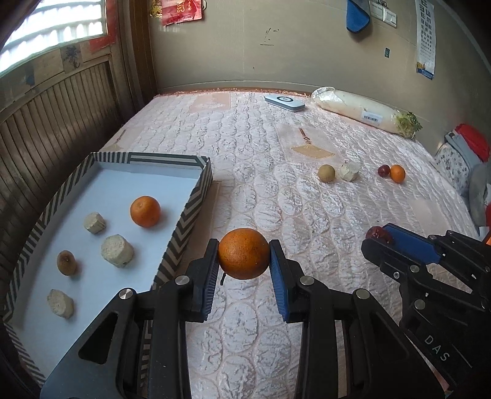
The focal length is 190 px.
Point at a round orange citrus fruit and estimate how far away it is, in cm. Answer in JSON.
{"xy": [244, 253], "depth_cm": 10.0}
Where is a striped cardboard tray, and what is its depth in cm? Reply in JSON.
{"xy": [187, 215], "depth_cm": 16.9}
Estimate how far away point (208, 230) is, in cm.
19.0
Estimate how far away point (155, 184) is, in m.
0.23
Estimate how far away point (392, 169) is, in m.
0.25
